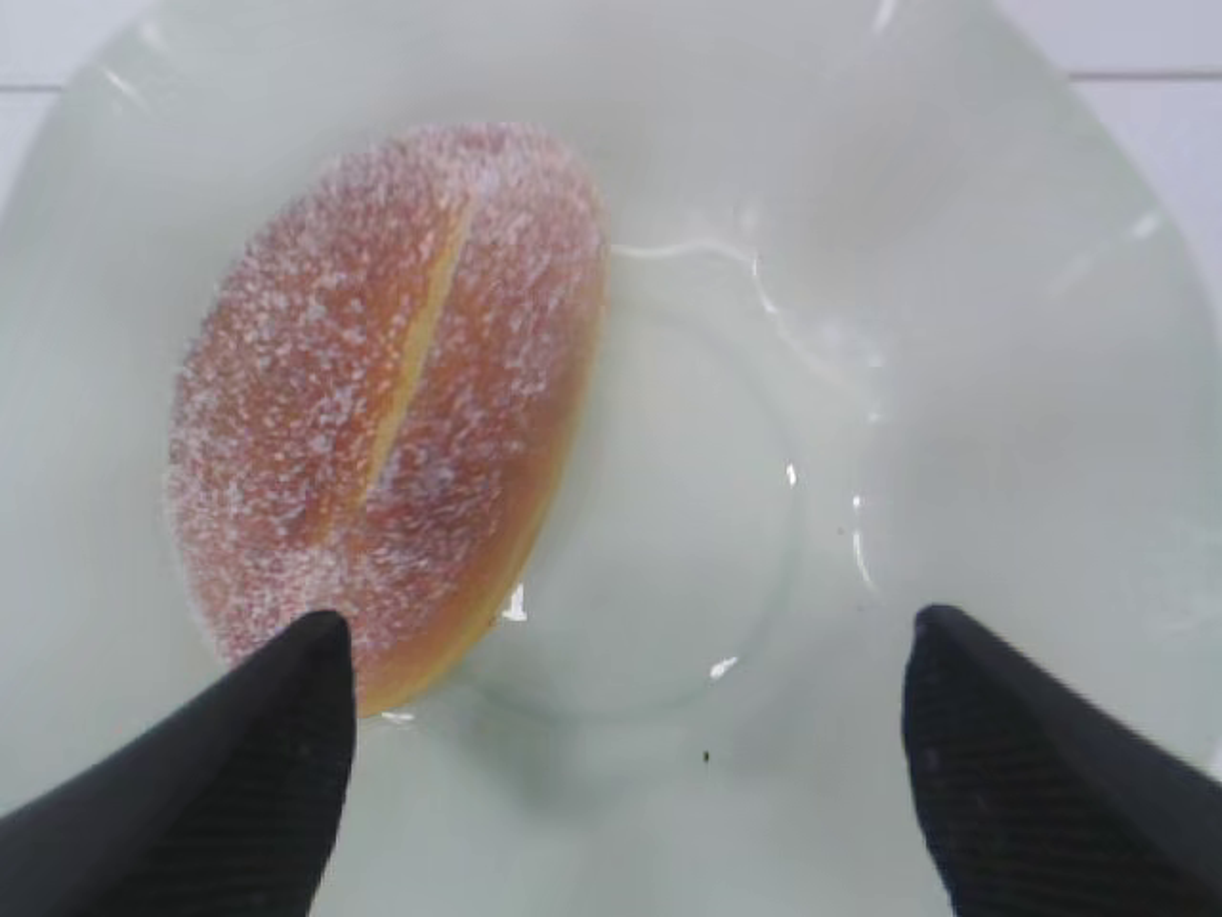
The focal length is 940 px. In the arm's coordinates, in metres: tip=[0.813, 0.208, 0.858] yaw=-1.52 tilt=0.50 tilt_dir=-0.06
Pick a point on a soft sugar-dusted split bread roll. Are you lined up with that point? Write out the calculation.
Soft sugar-dusted split bread roll: pixel (392, 409)
Where the gripper would land: (599, 624)
Error right in the image ≈ -0.036 m
Error up in the image ≈ 0.038 m
Image right, in the arm's axes = (cos(yaw), sin(yaw)) = (cos(-1.52), sin(-1.52)) = (0.051, -0.999)
Image up, in the arm's axes = (-sin(yaw), cos(yaw)) = (0.999, 0.051)
Move = error right × image right + error up × image up = -0.036 × (0.051, -0.999) + 0.038 × (0.999, 0.051) = (0.036, 0.038) m
New position = tip + move = (0.813, 0.208) + (0.036, 0.038) = (0.849, 0.246) m
Length of the move = √(0.036² + 0.038²) = 0.052 m
Lined up (within 0.02 m)? 0.052 ≥ 0.02, so no
